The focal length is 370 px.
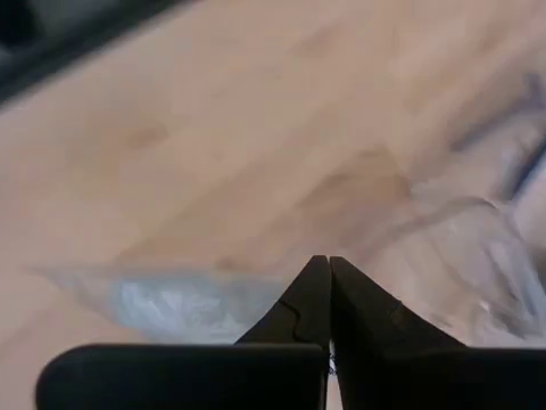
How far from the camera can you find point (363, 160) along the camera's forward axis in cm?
28.9

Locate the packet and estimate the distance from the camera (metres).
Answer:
[166,301], 0.253 metres

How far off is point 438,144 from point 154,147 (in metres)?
0.232

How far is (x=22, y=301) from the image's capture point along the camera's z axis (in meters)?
0.225

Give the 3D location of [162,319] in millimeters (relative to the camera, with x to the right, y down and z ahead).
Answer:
(-74, 77, 253)

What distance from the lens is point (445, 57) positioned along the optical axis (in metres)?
0.304

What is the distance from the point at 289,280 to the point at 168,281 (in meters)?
0.087

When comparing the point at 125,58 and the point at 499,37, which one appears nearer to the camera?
the point at 125,58

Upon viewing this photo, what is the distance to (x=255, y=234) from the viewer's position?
268 millimetres

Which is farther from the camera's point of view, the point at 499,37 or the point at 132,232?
the point at 499,37

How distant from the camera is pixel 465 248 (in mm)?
337

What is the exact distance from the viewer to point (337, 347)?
8.5cm

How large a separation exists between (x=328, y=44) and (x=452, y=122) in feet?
0.440

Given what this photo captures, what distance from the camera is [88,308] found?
237mm

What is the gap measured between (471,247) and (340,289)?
314 mm

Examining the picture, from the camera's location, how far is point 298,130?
0.269 m

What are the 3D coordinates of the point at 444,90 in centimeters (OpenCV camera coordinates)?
(14.8, -9.9, 30.8)

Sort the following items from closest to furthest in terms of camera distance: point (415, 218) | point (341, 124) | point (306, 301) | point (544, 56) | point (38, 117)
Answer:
point (306, 301) → point (38, 117) → point (341, 124) → point (415, 218) → point (544, 56)
